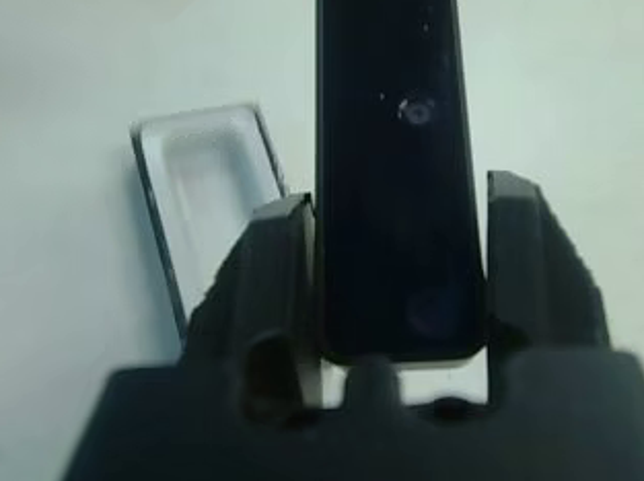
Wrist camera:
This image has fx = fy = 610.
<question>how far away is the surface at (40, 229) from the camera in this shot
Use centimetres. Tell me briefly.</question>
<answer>24 cm or so.</answer>
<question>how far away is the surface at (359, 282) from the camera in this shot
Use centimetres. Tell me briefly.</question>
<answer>10 cm or so.</answer>
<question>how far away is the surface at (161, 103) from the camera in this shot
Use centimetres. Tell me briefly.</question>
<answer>27 cm or so.</answer>
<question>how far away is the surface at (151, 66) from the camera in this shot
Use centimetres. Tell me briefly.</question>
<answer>27 cm or so.</answer>
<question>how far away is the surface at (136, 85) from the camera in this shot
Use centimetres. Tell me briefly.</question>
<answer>27 cm or so.</answer>
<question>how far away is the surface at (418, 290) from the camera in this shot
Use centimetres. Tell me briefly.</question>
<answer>10 cm or so.</answer>
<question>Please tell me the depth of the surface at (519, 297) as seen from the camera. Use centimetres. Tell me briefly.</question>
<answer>The surface at (519, 297) sits about 8 cm away.</answer>
